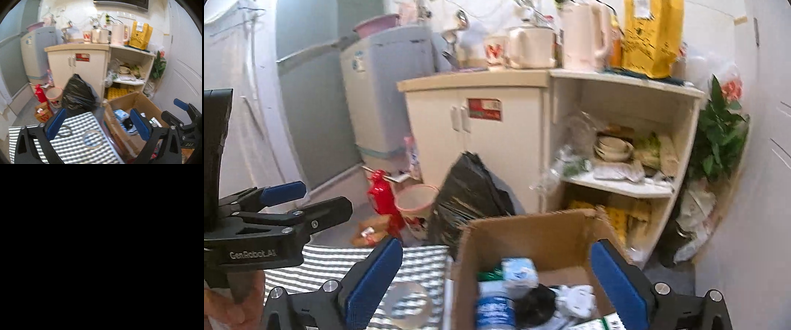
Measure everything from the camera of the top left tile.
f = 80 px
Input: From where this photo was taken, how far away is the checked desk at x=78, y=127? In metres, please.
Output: around 0.321 metres
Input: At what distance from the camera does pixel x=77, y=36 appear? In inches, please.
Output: around 37.4 inches
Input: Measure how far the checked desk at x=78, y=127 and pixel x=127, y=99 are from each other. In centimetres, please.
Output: around 28.7 centimetres
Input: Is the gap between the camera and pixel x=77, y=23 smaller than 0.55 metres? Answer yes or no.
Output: no
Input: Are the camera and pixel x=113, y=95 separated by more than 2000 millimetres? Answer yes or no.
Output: no
